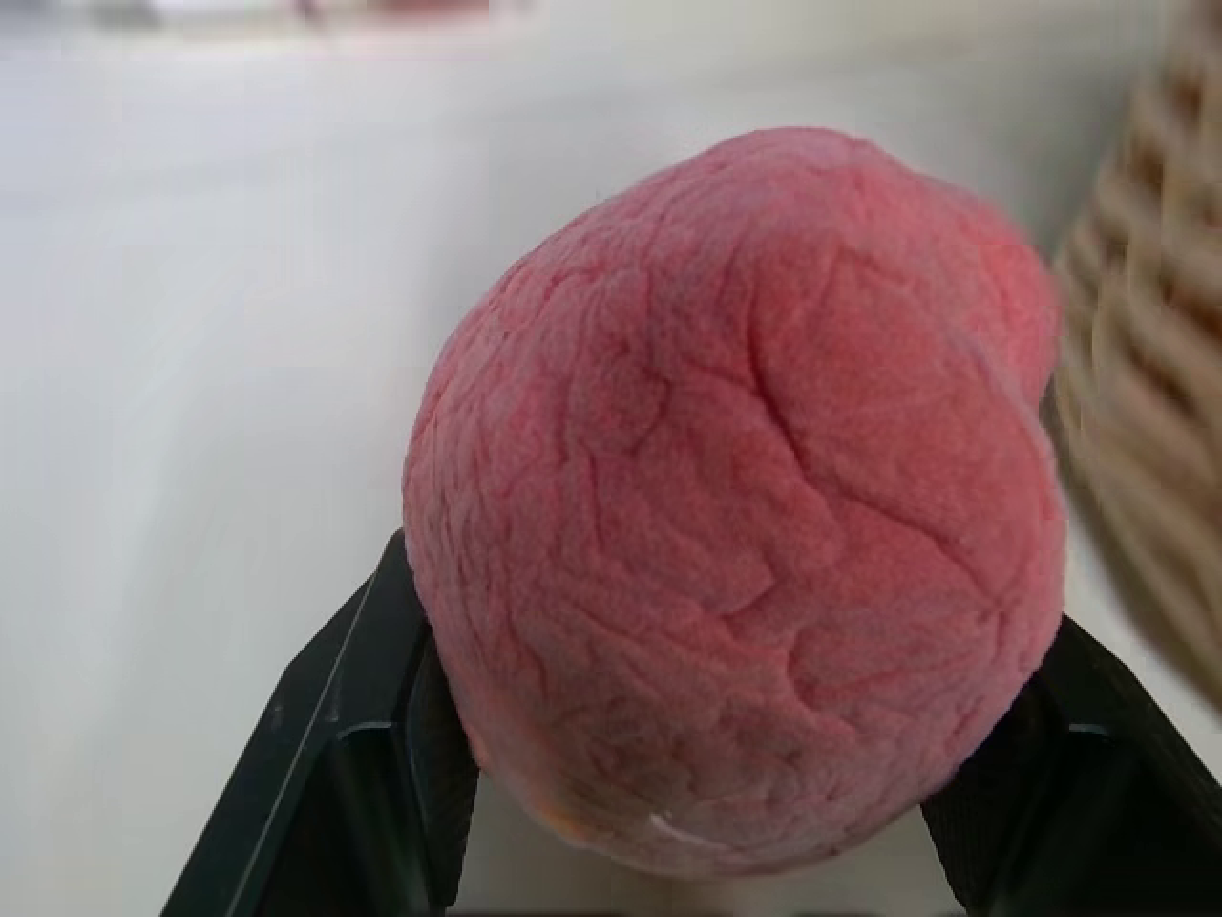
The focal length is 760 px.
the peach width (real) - 5.4 cm
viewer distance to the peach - 5.4 cm
